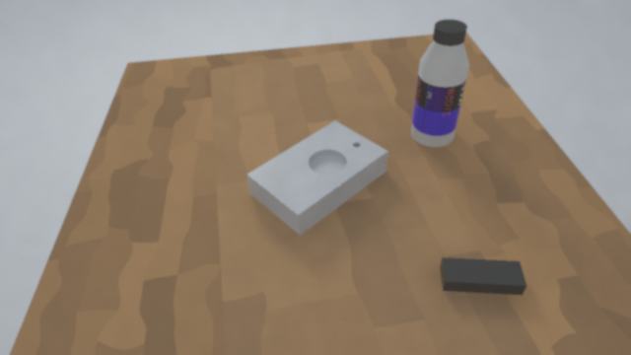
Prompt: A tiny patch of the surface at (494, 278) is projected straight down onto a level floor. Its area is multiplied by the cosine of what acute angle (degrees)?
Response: 1 deg

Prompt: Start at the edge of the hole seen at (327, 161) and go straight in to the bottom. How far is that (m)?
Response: 0.007m

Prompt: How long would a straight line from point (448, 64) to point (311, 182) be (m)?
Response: 0.173m

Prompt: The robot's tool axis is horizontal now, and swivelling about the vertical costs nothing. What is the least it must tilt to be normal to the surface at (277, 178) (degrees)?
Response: 90 deg

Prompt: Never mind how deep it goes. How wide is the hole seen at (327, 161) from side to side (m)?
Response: 0.038m

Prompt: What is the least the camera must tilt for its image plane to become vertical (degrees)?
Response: 43 deg

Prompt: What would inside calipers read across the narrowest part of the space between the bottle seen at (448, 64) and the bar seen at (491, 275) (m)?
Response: 0.160m

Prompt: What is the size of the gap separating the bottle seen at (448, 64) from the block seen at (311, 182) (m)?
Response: 0.061m

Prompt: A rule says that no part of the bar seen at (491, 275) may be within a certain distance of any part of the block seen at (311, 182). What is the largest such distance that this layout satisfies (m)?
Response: 0.109m

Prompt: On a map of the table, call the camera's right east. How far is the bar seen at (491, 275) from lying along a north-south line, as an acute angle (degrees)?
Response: 82 deg

